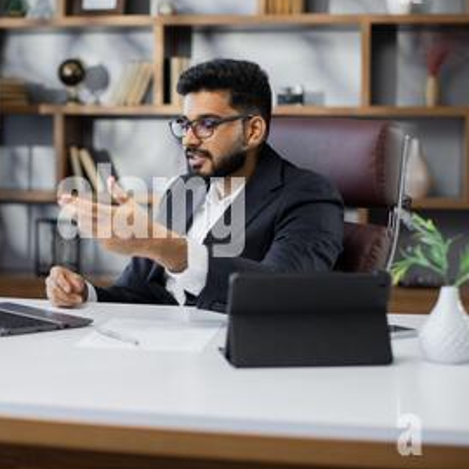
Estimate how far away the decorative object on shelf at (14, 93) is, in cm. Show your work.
Opposite edges: (0, 92), (28, 92)
Real span: about 13.0 cm
Span in the image = 28 - 0 = 28 px
Focal length: about 990 px
Depth = focal length * real span / span in the image = 990 * 13.0 / 28 = 459.6 cm
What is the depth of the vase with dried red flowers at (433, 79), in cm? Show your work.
Opposite edges: (440, 38), (427, 106)
Real span: about 28.4 cm
Span in the image = sqrt((440 - 427)^2 + (106 - 38)^2) = 69 px
Depth = focal length * real span / span in the image = 990 * 28.4 / 69 = 407.5 cm
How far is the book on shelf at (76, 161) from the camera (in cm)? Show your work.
Opposite edges: (72, 145), (78, 177)
Real span: about 14.1 cm
Span in the image = sqrt((78 - 72)^2 + (177 - 145)^2) = 33 px
Depth = focal length * real span / span in the image = 990 * 14.1 / 33 = 423.0 cm
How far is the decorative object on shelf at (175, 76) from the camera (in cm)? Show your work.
Opposite edges: (179, 56), (177, 105)
Real span: about 20.8 cm
Span in the image = sqrt((179 - 177)^2 + (105 - 56)^2) = 49 px
Depth = focal length * real span / span in the image = 990 * 20.8 / 49 = 420.2 cm
